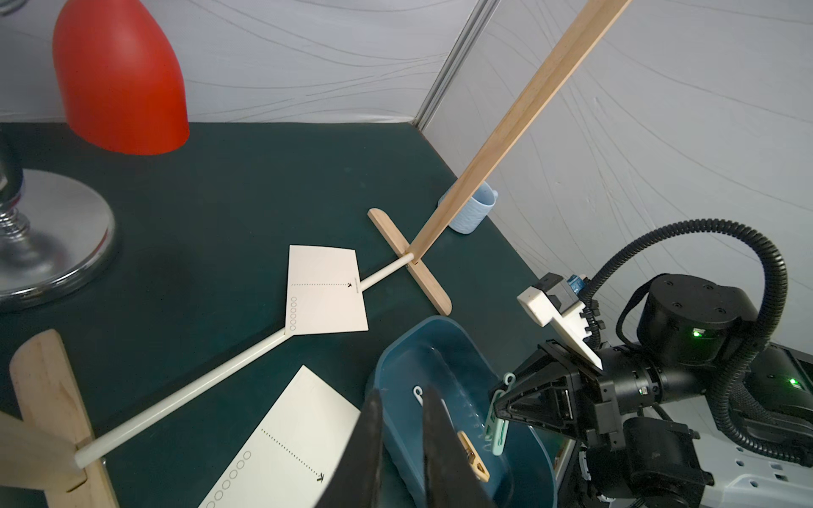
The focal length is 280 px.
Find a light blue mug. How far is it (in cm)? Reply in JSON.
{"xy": [478, 207], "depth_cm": 57.9}
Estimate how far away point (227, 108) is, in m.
0.489
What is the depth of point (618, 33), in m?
0.517
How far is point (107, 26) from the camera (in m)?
0.199
